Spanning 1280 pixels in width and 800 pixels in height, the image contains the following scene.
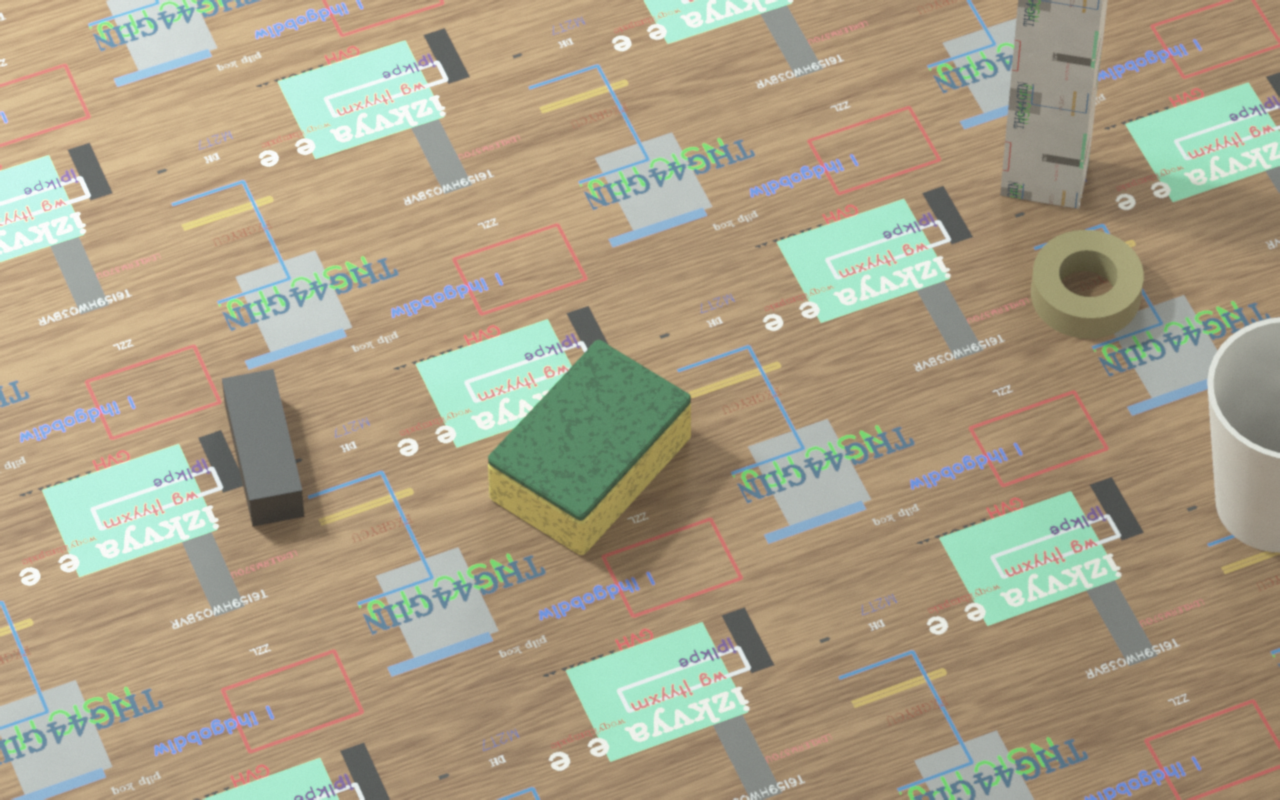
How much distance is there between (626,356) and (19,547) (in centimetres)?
33.6

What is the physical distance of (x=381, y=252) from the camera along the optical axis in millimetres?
2797

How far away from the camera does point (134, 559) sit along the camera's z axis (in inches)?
105.49

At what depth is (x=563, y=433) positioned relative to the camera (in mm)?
2679

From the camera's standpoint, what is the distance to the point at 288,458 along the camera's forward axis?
8.814ft

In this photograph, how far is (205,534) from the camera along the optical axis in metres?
2.69

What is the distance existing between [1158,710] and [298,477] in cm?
46.6

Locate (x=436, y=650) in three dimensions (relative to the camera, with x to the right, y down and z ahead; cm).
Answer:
(-10.6, 13.0, 264.6)

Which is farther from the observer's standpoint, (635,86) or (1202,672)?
(635,86)

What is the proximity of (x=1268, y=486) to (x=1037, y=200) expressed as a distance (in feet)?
0.89

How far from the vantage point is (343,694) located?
2.63 metres

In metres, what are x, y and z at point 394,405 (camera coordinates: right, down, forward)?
(-0.132, 0.003, 2.737)

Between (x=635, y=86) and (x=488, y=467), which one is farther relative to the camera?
(x=635, y=86)

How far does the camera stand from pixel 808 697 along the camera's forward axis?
2629 mm

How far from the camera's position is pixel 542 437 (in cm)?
267.8

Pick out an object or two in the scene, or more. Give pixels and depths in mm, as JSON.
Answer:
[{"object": "block", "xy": [263, 447], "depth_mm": 2691}]

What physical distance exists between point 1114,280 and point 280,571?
1.590 feet
